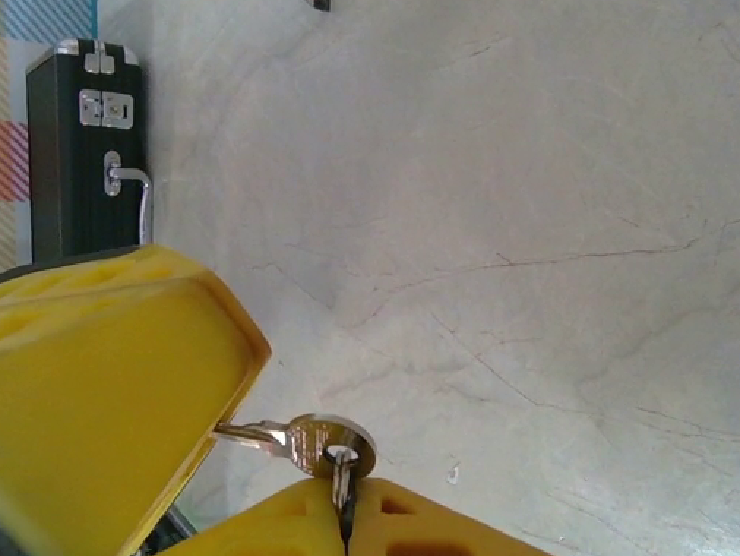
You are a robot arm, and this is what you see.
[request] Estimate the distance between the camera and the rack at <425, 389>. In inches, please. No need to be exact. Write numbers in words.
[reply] not in frame
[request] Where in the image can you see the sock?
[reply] can't see any sock
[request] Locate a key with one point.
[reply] <315, 446>
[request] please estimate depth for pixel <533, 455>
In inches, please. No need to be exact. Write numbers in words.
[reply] eight inches
